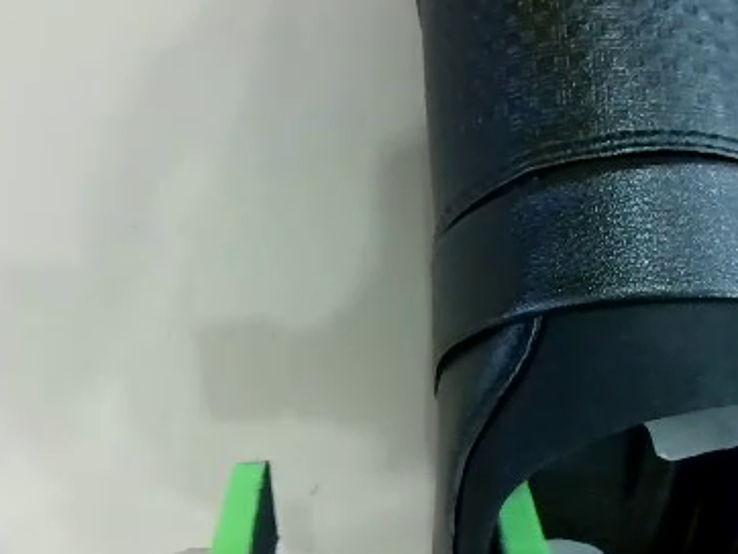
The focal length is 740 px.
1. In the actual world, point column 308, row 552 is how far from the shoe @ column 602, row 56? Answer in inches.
About 6.9 in.
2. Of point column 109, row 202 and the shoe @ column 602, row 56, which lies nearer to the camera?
The shoe @ column 602, row 56.
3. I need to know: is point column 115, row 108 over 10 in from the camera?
No.
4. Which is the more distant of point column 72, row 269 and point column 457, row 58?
Point column 72, row 269.
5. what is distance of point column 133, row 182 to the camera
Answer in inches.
About 7.2 in.
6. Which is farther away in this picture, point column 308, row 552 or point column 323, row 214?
Point column 308, row 552.
